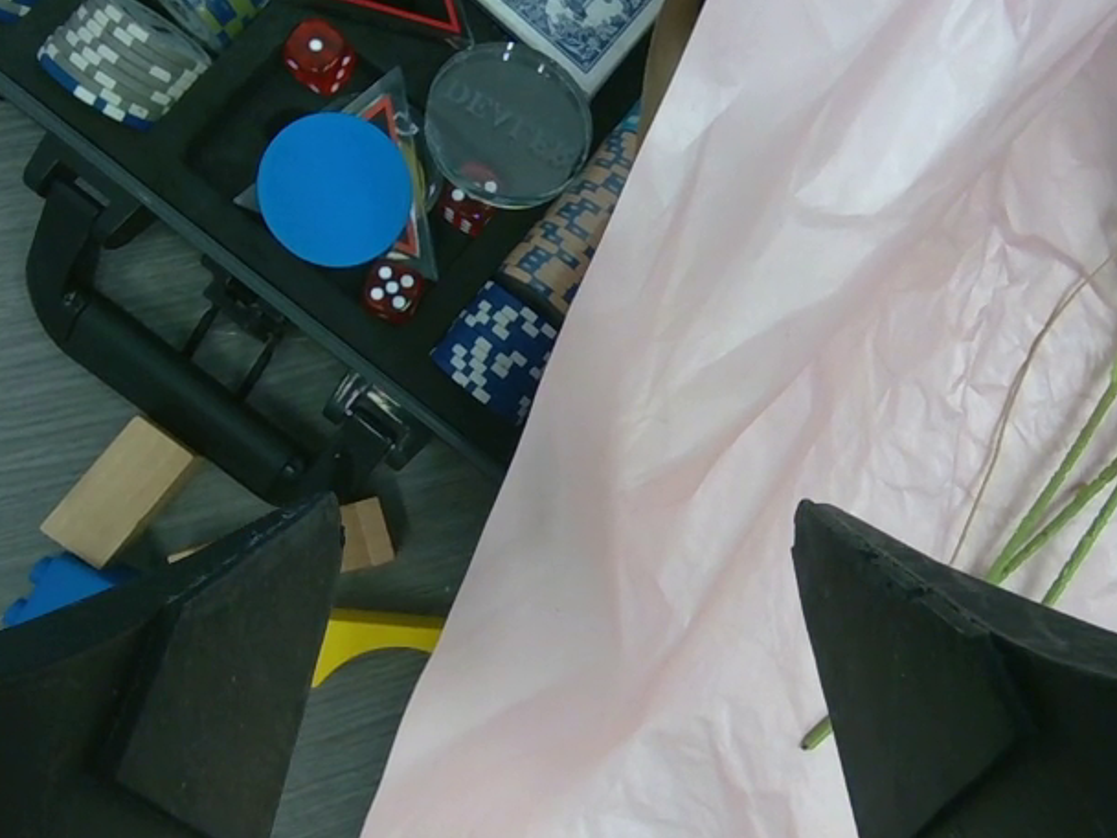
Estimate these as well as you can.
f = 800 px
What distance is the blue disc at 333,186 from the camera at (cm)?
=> 26 cm
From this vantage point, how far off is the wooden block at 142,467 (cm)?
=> 28 cm
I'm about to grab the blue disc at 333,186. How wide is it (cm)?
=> 5 cm
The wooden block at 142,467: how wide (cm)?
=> 3 cm
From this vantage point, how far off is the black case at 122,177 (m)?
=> 0.25 m
